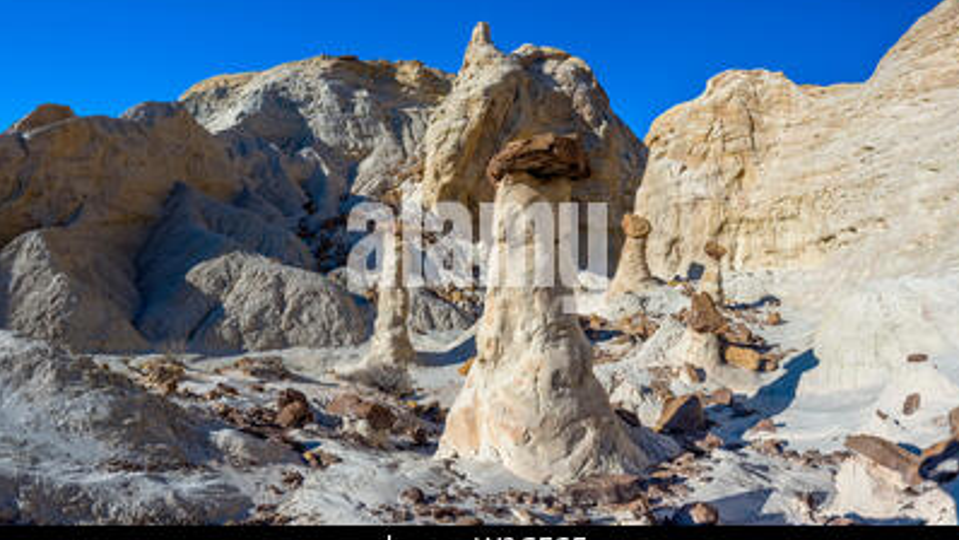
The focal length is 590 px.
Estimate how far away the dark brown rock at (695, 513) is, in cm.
412.1
